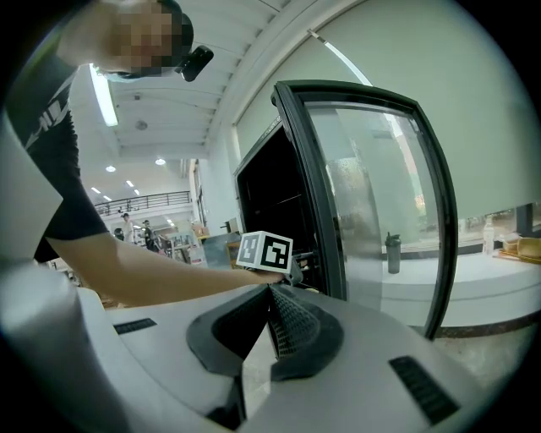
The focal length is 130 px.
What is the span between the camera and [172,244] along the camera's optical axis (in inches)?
93.18

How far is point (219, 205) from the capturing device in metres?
2.417

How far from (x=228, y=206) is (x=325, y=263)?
2.066 metres

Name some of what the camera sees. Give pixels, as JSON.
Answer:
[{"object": "glass fridge door", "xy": [381, 211]}]

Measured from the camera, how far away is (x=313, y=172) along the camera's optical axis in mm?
159

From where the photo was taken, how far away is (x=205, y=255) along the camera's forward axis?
4.729ft

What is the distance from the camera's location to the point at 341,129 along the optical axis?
0.190m

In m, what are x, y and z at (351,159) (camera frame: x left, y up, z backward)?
(-0.142, 0.103, -0.191)

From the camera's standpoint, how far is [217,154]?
7.126 ft

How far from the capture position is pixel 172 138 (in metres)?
2.055

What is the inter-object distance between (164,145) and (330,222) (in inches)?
138.61

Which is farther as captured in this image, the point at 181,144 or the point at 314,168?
the point at 181,144

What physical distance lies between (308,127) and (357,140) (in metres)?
0.113

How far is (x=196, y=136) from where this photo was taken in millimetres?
2308

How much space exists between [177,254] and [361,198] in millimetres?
3322

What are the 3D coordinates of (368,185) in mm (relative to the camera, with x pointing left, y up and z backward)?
(-178, 59, -197)

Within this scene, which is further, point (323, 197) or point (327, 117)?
point (327, 117)

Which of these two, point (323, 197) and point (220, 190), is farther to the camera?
point (220, 190)
